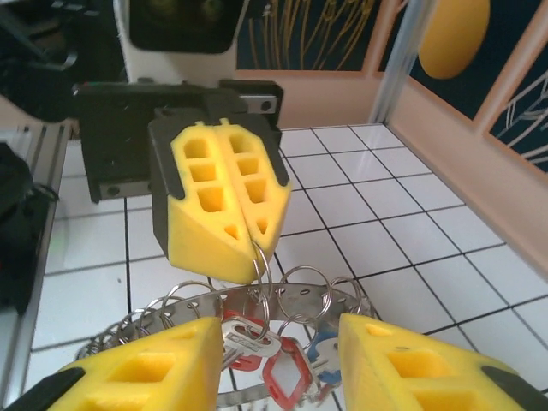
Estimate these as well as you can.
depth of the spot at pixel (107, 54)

21.1 cm

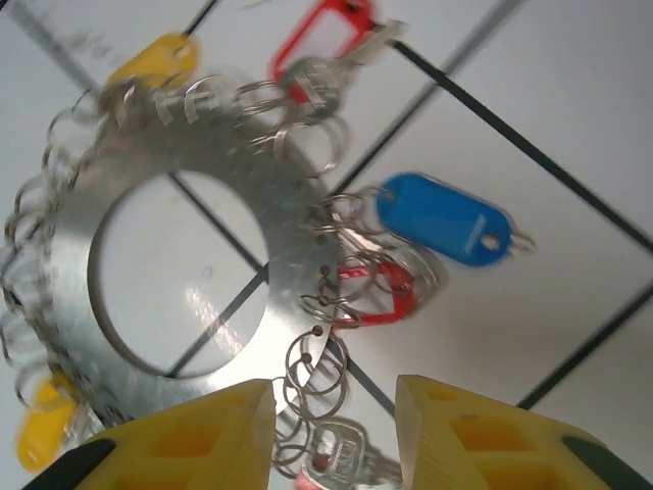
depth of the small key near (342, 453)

15.0 cm

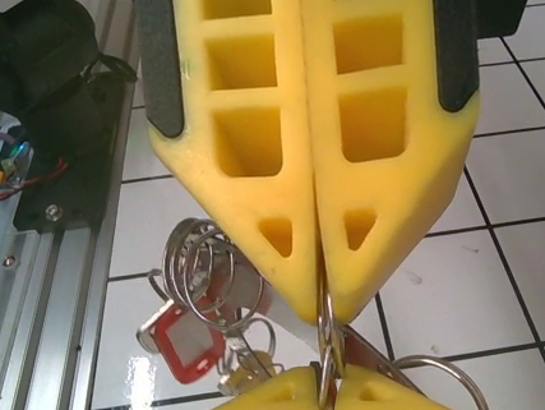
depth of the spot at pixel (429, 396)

30.9 cm

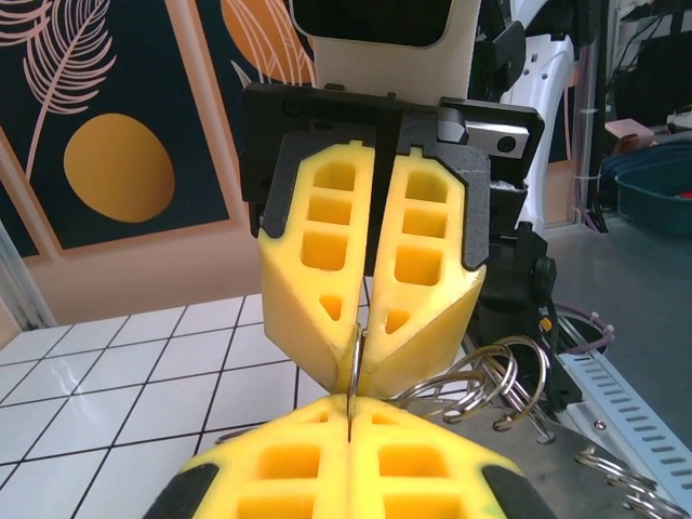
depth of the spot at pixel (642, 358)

44.0 cm

